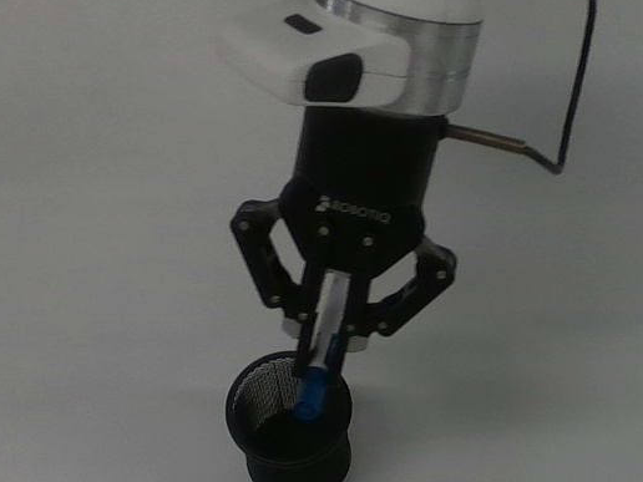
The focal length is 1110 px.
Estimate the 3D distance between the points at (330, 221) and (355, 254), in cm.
2.3
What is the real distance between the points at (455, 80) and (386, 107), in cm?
3.7
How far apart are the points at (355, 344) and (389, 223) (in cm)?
8.1
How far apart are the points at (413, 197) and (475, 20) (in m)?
0.097
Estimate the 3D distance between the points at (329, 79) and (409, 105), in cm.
4.8
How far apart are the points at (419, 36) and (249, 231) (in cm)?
15.2
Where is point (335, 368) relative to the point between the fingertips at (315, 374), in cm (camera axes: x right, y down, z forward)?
1.3, -0.4, -1.5
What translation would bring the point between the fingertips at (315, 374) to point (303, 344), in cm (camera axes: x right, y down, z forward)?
-0.5, -1.8, -2.2
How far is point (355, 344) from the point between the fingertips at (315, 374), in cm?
3.7
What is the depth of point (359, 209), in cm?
61.0
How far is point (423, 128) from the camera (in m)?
0.572
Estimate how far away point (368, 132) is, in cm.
56.3
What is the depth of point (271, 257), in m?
0.634
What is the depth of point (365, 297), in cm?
62.9
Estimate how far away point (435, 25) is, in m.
0.533
